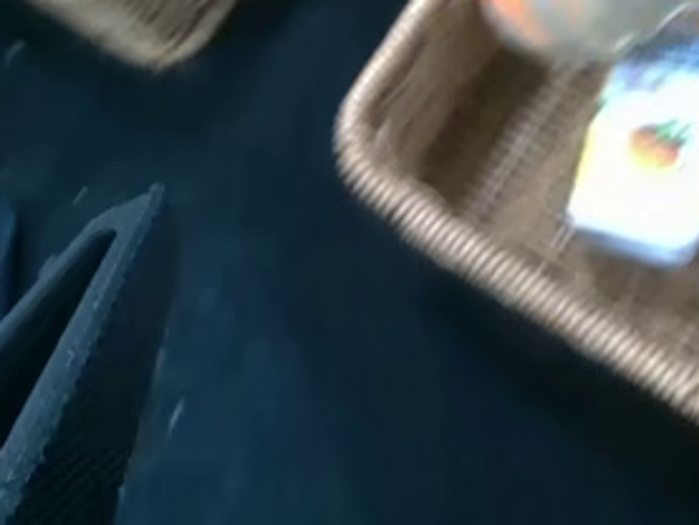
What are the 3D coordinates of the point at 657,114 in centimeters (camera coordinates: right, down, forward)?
(9.5, -4.5, 24.6)

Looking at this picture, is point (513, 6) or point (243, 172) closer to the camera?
point (513, 6)

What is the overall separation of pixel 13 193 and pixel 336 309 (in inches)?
6.36

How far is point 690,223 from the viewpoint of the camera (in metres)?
0.24

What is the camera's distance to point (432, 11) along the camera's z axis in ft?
0.84

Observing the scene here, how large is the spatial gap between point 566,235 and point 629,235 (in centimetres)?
4.7

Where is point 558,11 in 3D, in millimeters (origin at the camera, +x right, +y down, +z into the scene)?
(60, -72, 231)

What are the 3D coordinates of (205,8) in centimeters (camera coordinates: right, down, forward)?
(-5.9, -10.6, 34.8)

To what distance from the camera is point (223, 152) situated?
346mm

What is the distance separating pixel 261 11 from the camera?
1.166 feet

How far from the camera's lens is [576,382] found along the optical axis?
0.28m

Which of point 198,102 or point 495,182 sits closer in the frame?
point 495,182

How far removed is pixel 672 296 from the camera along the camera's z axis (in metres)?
0.28

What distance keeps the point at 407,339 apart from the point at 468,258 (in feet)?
0.25

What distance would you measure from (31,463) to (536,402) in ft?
0.75

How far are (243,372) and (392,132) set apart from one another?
11.5cm

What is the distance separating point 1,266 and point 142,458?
4.08 inches

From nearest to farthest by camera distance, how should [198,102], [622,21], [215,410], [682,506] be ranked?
[622,21], [682,506], [215,410], [198,102]

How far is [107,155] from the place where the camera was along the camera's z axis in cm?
36.3

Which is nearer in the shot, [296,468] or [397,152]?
[397,152]

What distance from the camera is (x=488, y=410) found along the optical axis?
0.959 feet

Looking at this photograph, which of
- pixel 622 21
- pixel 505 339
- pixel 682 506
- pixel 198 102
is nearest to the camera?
pixel 622 21

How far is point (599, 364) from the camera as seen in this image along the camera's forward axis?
284mm
